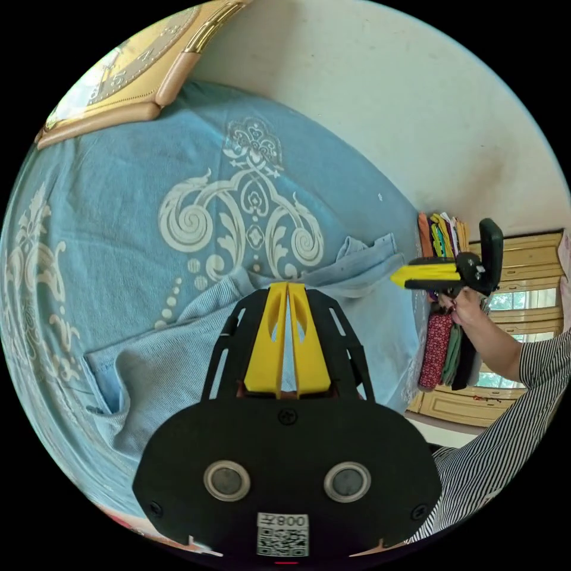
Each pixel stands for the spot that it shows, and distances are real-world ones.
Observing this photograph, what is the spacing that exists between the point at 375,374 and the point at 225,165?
682mm

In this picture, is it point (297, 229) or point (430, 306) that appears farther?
point (430, 306)

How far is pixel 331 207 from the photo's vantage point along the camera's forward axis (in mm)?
406

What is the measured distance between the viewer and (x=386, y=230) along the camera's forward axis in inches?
22.61

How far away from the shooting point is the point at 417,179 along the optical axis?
0.626 metres

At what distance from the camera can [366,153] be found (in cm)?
53.2

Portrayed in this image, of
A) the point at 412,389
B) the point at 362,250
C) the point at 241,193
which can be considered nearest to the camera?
the point at 241,193

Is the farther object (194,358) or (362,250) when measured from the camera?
(362,250)

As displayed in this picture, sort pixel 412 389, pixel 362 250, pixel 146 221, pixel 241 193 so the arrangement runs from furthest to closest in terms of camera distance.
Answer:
pixel 412 389, pixel 362 250, pixel 241 193, pixel 146 221

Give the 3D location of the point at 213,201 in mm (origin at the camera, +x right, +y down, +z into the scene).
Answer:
(-134, -155, 256)

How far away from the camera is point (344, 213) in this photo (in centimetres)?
43.3

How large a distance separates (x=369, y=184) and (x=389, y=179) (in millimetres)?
302

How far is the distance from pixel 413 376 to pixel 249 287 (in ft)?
3.757

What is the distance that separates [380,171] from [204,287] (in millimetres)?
898

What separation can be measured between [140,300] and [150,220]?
0.417 ft

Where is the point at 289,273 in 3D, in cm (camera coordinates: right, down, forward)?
(0.4, -3.0, 33.1)

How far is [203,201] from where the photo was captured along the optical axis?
24.6 centimetres

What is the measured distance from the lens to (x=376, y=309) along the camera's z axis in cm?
45.9

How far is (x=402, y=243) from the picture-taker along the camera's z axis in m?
0.670

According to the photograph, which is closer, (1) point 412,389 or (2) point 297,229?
(2) point 297,229

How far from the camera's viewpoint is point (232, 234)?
0.275 meters

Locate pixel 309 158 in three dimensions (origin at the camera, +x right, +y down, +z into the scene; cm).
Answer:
(6.1, -36.2, 37.7)

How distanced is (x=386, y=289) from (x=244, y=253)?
1.584ft
